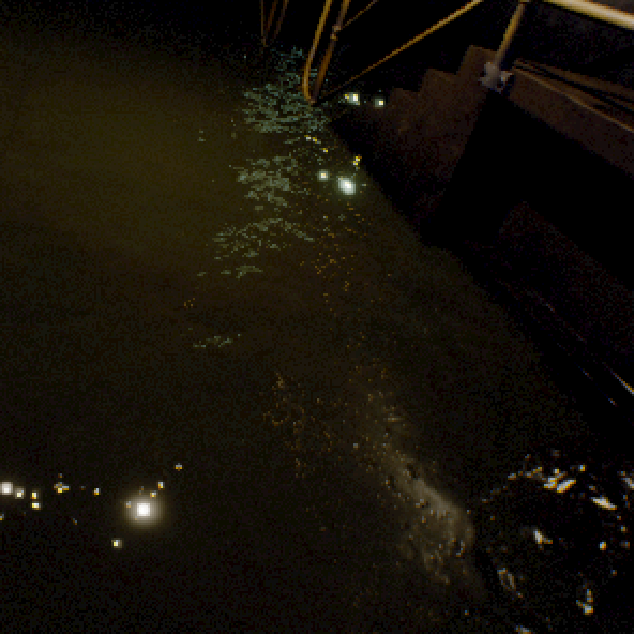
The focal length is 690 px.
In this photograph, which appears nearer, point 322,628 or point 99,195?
point 322,628

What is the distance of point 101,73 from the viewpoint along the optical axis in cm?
414

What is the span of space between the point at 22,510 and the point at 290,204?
217 cm

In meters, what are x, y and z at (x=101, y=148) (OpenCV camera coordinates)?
(-1.06, -0.82, 3.16)

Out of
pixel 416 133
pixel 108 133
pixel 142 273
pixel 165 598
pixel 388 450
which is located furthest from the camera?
pixel 108 133

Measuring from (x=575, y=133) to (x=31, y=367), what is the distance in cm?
176

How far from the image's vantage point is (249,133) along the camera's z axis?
407 centimetres

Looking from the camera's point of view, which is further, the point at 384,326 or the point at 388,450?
the point at 384,326

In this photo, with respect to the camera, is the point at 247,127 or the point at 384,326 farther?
the point at 247,127

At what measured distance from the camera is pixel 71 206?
2604 mm

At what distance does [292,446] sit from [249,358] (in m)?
0.36

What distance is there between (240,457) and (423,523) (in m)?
0.49

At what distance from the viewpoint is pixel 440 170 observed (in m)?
2.83

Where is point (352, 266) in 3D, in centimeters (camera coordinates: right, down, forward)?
(14, -23, 301)

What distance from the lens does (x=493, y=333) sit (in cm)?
263

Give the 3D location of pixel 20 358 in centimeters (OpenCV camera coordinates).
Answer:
(-82, 11, 183)

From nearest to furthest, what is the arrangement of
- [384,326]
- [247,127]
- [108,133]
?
[384,326] < [108,133] < [247,127]

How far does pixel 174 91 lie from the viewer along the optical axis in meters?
4.33

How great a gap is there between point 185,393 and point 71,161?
1.52 metres

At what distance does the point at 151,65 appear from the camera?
468 cm

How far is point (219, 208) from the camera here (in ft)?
9.99

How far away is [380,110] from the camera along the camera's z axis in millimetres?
3499

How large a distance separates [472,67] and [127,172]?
1.56m
